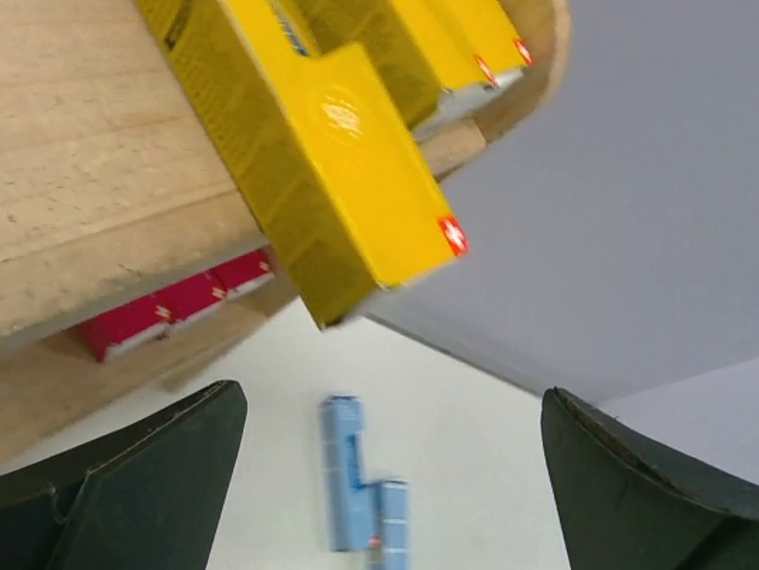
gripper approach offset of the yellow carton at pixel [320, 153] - 2.9 centimetres
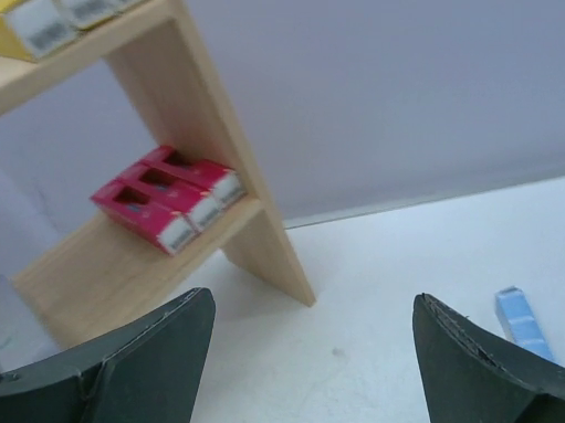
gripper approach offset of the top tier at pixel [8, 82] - 18.2 centimetres
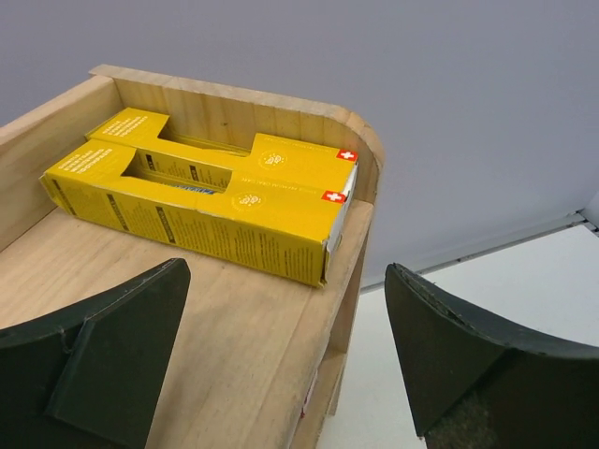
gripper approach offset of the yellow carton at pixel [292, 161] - 7.2 centimetres
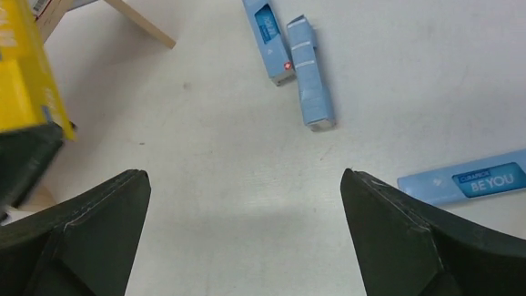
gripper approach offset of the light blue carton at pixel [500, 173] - 11.9 centimetres
